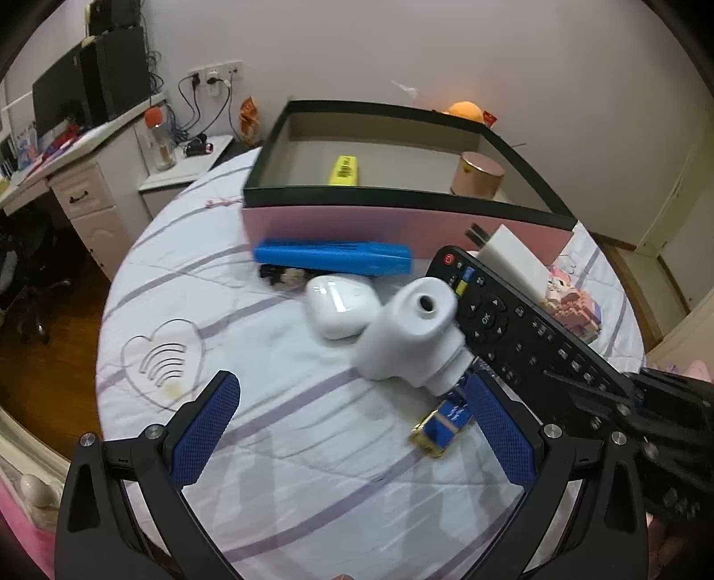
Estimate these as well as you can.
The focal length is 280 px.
Query: Could you estimate how far the surface at 363,482 is from the camera? [inches]
Result: From where the picture was taken, the surface at 363,482 is about 4.5 inches away.
Query: In terms of distance from the camera, by what margin does the surface at 289,118 exceed the surface at 454,460? [inches]
Result: The surface at 289,118 sits deeper in the scene than the surface at 454,460, by 7.1 inches.
Query: If I drew a straight line from the surface at 251,263 to the surface at 570,399, how long would it be? [inches]
Result: The surface at 251,263 and the surface at 570,399 are 8.3 inches apart.
Query: Say the depth of the surface at 251,263. [inches]
Result: Relative to the camera, the surface at 251,263 sits at a depth of 7.6 inches.
Query: distance camera the surface at 401,414
[inches]
Result: The estimated depth of the surface at 401,414 from the camera is 5.5 inches.
Query: Work out how far the surface at 289,118 is from the surface at 401,414. [inches]
Result: The estimated distance from the surface at 401,414 to the surface at 289,118 is 14.0 inches.
